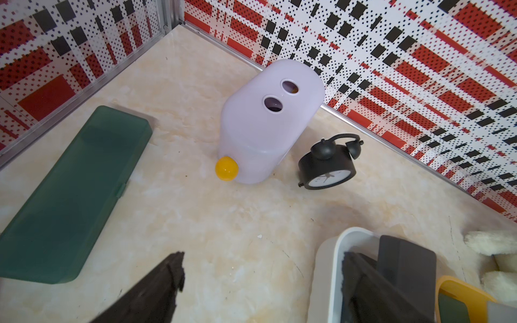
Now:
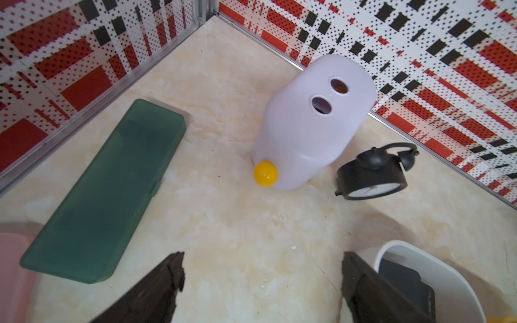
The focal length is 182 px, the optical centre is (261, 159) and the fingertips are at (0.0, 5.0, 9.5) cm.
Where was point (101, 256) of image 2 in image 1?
[65, 257]
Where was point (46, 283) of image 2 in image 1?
[7, 289]
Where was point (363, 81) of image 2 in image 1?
[312, 82]
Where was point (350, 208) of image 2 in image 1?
[312, 197]
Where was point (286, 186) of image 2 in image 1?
[249, 180]
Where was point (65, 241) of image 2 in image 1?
[26, 246]
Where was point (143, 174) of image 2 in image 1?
[108, 177]
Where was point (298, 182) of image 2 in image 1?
[259, 175]
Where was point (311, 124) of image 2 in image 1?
[263, 121]
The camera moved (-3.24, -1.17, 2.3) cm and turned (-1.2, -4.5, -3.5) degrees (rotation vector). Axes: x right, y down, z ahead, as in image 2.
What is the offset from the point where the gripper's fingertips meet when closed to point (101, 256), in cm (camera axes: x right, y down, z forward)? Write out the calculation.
Match in image 1: (65, 257)
Lens distortion: small
Corrected for the turn = (65, 257) rotated by (1.2, 4.5, 3.5) degrees = (90, 234)
Disparity in y = 234 - 256 = -22 px
Pixels from centre = 234 - 159 = 75 px
Depth = (focal length * move down - pixels from centre * move ahead) / disparity = (182 * (-1.17) - 75 * 2.3) / (-22) = (-212.94 - 172.5) / (-22) = -385.44 / (-22) = 17.5 cm
Right of the camera: about -15.5 cm
Down from the camera: about 8.8 cm
From the fingertips = (right, down, depth) - fingertips = (-15.5, 8.8, 17.5) - (0.0, 5.0, 9.5) = (-15.5, 3.8, 8.0) cm
Would the fingertips close on that exact spot? no
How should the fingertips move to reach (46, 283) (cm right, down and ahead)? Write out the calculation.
Match in image 1: (7, 289)
Lens distortion: small
Corrected for the turn = (7, 289) rotated by (1.2, 4.5, 3.5) degrees = (42, 258)
Disparity in y = 258 - 283 = -25 px
Pixels from centre = 258 - 159 = 99 px
Depth = (focal length * move down - pixels from centre * move ahead) / disparity = (182 * (-1.17) - 99 * 2.3) / (-25) = (-212.94 - 227.7) / (-25) = -440.64 / (-25) = 17.6 cm
Right of the camera: about -20.8 cm
Down from the camera: about 11.2 cm
From the fingertips = (right, down, depth) - fingertips = (-20.8, 11.2, 17.6) - (0.0, 5.0, 9.5) = (-20.8, 6.2, 8.1) cm
Would the fingertips close on that exact spot? no
